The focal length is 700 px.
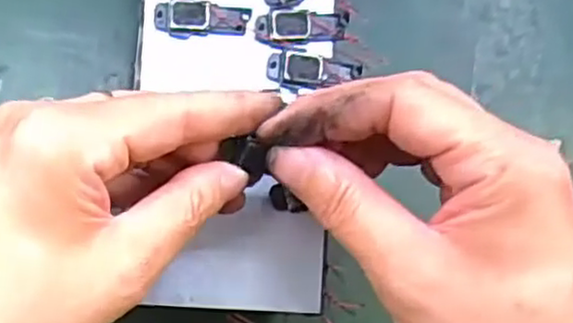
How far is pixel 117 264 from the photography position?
0.201 metres

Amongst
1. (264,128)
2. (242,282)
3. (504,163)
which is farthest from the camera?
(242,282)

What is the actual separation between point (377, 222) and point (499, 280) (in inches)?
1.49

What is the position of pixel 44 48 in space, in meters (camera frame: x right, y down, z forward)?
(-0.111, -0.053, 0.316)

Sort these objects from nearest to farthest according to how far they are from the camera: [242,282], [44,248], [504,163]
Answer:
[44,248], [504,163], [242,282]

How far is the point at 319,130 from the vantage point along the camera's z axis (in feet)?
0.762

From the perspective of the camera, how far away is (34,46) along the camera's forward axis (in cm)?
31.4

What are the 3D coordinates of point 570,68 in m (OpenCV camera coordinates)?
(0.138, -0.044, 0.395)

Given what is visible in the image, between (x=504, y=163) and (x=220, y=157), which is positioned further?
(x=220, y=157)

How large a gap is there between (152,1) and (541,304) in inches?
7.21

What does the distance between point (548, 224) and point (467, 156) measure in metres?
0.028

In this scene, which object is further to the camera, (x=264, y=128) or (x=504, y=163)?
(x=264, y=128)

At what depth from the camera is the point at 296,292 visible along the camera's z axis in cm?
29.6

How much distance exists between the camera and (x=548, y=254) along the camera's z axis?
0.211 meters

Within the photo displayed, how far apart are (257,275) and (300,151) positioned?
2.97 inches

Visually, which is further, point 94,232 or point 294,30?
point 294,30

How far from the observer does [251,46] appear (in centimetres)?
30.3

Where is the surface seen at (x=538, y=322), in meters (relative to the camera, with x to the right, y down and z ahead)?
(0.068, 0.045, 0.208)

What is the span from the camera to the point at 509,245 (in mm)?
211

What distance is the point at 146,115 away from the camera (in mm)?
202

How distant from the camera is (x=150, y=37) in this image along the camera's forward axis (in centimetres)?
29.2

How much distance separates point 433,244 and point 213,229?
9.9 cm

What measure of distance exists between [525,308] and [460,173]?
0.042 metres
